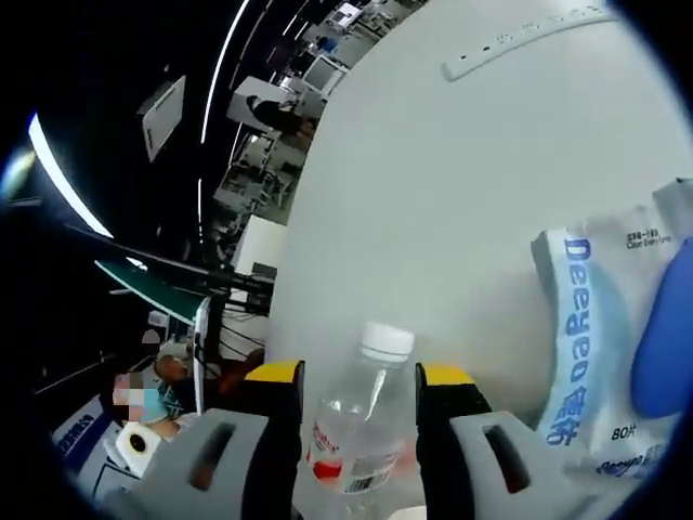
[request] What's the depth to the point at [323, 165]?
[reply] approx. 43.8 cm
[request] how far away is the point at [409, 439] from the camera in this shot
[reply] approx. 12.1 cm
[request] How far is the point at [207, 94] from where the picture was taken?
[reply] approx. 282.8 cm
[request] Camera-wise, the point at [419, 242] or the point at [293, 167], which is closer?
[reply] the point at [419, 242]
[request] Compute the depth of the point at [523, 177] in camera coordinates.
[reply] approx. 10.7 cm
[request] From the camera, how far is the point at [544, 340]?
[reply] approx. 7.9 cm
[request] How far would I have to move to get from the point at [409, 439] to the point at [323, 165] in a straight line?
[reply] approx. 46.6 cm
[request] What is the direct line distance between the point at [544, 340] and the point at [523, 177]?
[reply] approx. 9.6 cm
